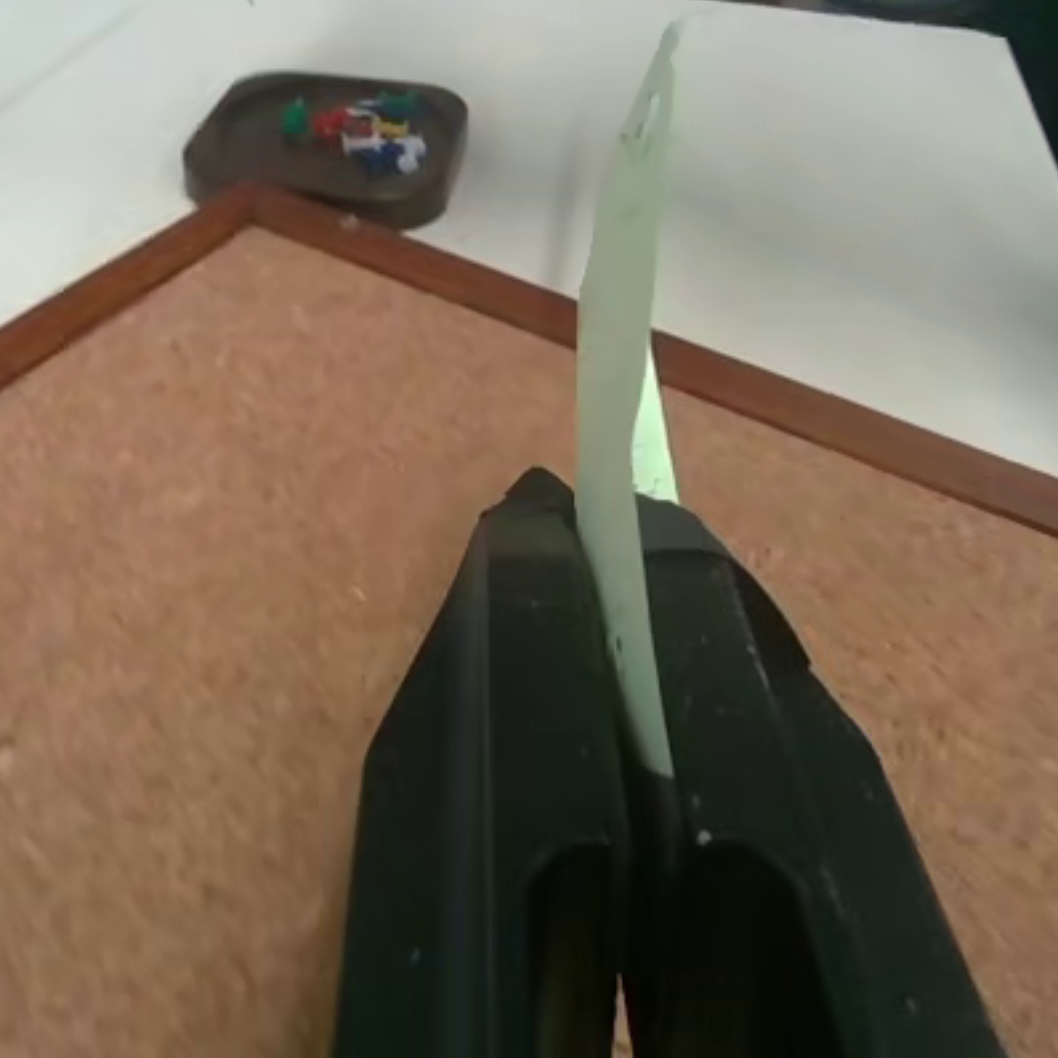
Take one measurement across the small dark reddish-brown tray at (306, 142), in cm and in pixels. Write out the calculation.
Actual size ≈ 9.2 cm
Opposite edges: (198, 128), (461, 164)
Size in pixels = √((461 - 198)² + (164 - 128)²) = 265 px
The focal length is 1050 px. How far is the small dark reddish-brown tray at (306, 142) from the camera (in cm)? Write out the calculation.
Depth = focal length · actual size / size in pixels = 1050 · 9.2 / 265 = 36.5 cm
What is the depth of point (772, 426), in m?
0.258
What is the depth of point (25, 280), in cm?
30.2
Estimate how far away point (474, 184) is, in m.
0.359
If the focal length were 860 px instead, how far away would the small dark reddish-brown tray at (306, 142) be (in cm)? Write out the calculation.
Depth = focal length · actual size / size in pixels = 860 · 9.2 / 265 = 29.9 cm
